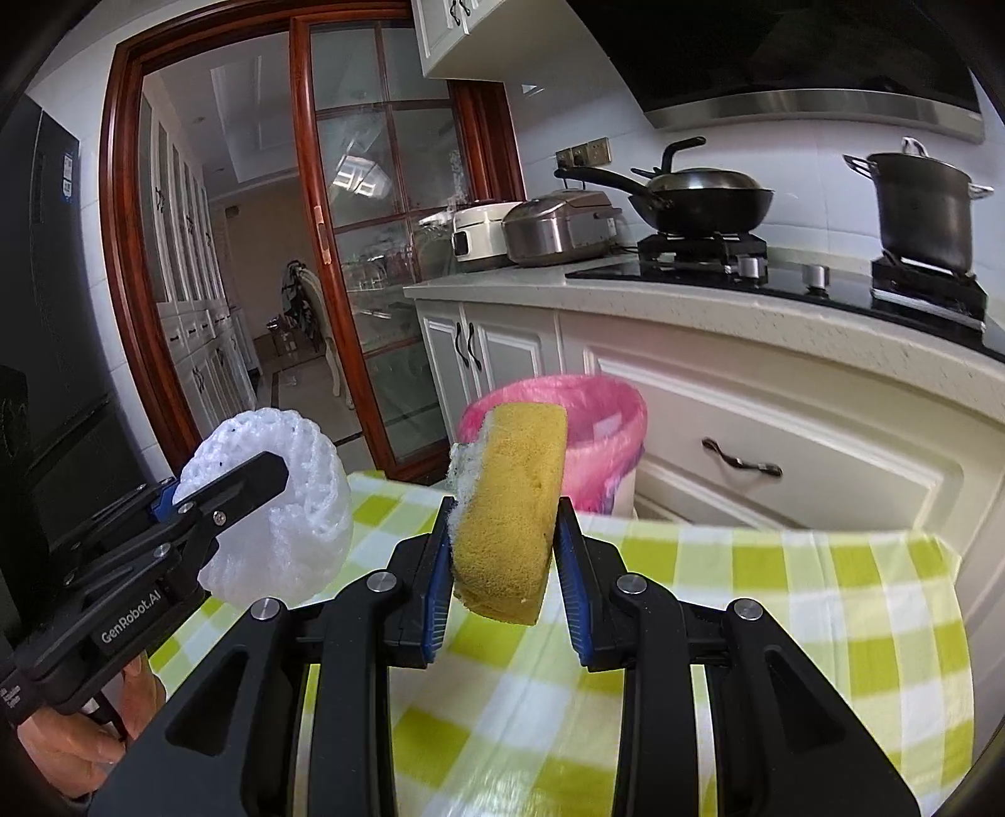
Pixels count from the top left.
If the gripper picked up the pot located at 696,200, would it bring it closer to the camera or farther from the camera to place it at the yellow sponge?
closer
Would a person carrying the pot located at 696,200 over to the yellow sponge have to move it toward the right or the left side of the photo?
left
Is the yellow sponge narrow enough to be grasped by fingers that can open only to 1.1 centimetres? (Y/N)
N
